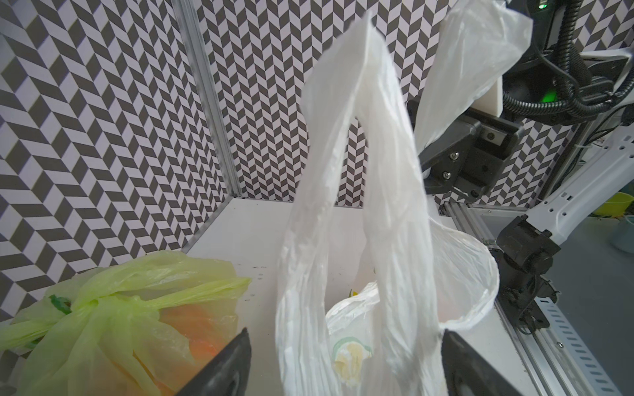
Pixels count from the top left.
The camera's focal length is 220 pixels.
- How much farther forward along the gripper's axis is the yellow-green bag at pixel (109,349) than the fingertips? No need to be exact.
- About 8 cm.
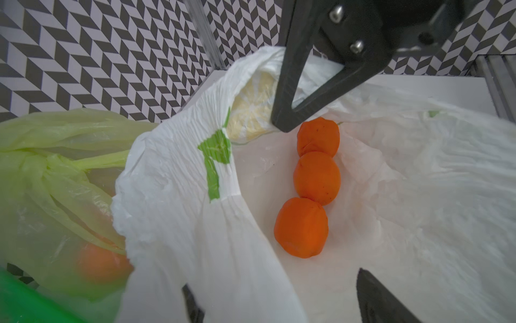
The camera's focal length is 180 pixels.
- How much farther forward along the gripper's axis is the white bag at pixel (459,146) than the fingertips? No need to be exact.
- About 4 cm.
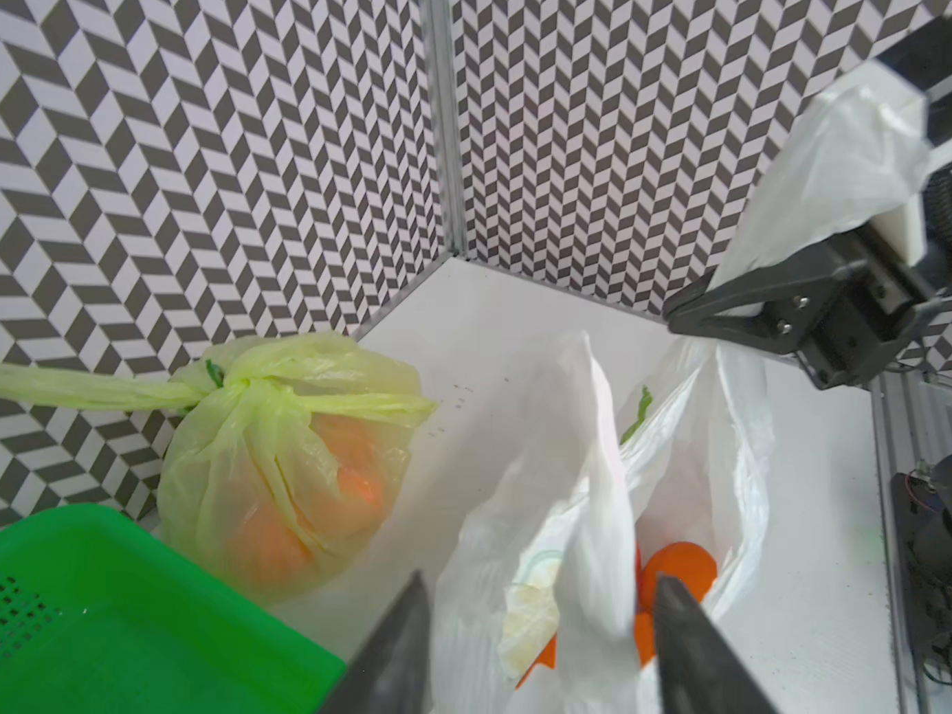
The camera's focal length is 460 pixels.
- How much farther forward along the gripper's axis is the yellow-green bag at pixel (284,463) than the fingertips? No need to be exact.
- About 23 cm.
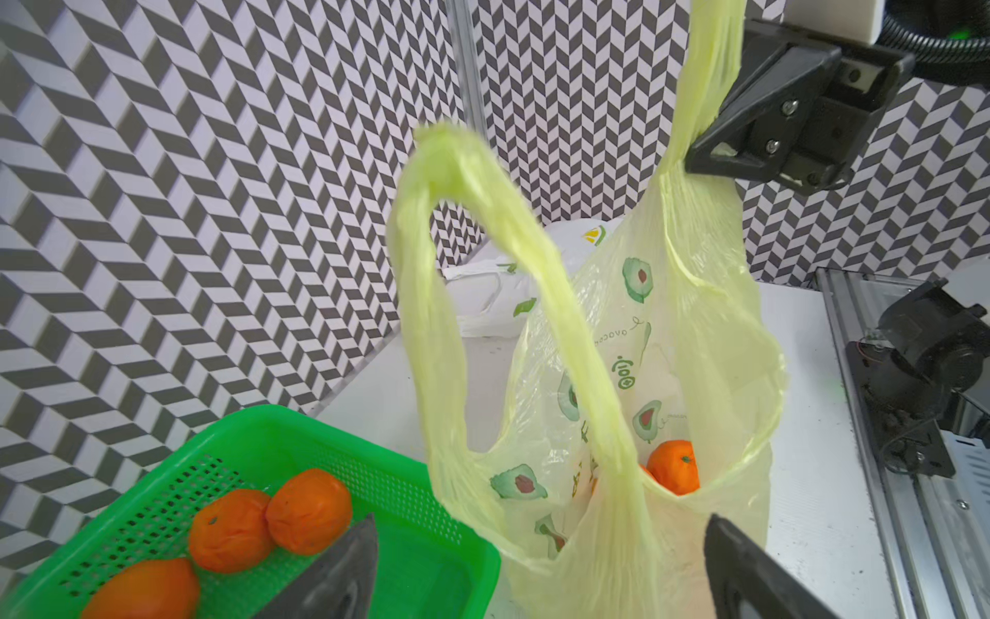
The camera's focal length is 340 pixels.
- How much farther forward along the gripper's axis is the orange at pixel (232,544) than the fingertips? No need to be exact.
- About 15 cm.
